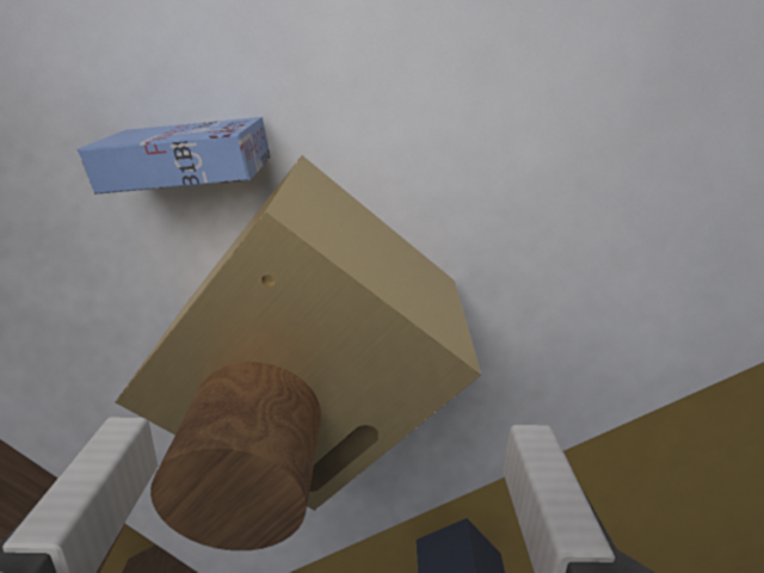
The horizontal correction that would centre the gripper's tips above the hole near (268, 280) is 28 mm.
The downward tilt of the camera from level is 62°.
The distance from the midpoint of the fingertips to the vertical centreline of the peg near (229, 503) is 63 mm.
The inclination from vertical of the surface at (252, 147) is 0°.
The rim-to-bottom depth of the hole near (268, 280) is 3 mm.
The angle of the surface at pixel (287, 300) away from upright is 90°.
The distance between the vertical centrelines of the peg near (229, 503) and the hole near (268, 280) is 60 mm.
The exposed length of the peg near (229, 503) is 42 mm.
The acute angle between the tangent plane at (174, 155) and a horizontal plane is 0°.
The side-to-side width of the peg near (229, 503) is 50 mm.
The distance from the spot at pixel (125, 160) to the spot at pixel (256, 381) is 97 mm.
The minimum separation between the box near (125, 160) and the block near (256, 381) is 10 mm.
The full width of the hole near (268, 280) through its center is 5 mm.
